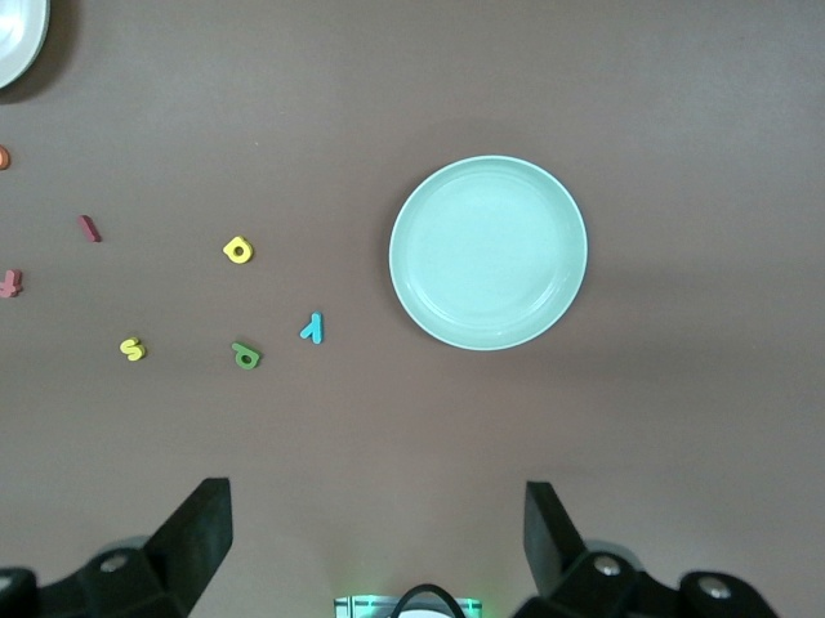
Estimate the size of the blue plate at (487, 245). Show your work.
Physical size ~ 19.7 cm
Edges: (389, 252), (585, 252)
Size in the image = 585 - 389 = 196 px
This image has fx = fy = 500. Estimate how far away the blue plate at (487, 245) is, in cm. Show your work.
Distance from the camera = focal length * physical size / size in the image = 500 * 19.7 / 196 = 50.3 cm
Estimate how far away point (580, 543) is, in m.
0.115
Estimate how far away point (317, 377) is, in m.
0.572
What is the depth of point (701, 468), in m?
0.598
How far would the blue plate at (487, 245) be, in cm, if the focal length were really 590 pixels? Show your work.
Distance from the camera = focal length * physical size / size in the image = 590 * 19.7 / 196 = 59.3 cm
